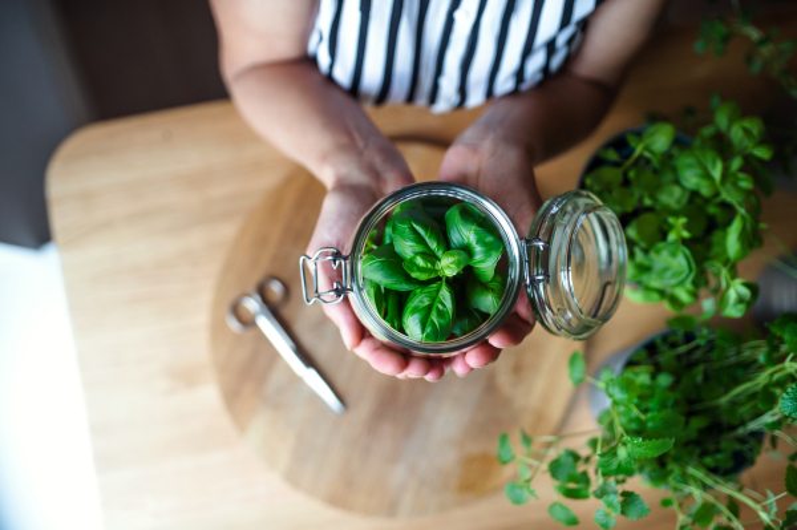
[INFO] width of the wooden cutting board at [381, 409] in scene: 31cm.
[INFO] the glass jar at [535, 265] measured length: 20cm.
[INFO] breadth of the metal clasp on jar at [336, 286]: 3cm.
